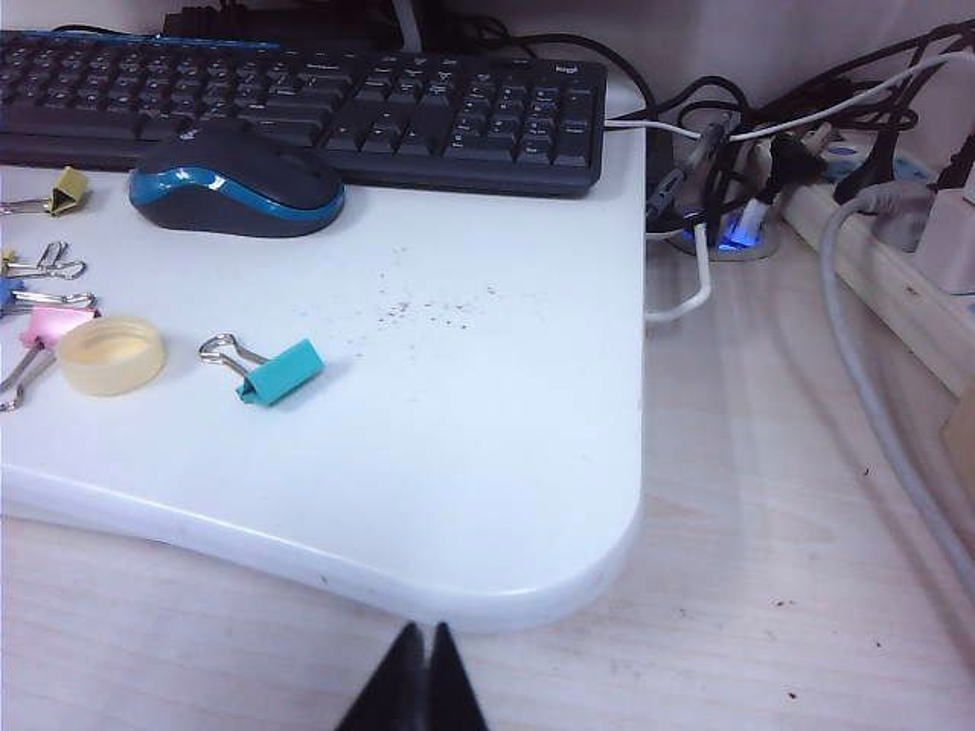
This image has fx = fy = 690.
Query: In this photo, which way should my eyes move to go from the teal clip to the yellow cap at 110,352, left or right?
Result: left
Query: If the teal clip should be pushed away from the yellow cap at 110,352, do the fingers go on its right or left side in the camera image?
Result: left
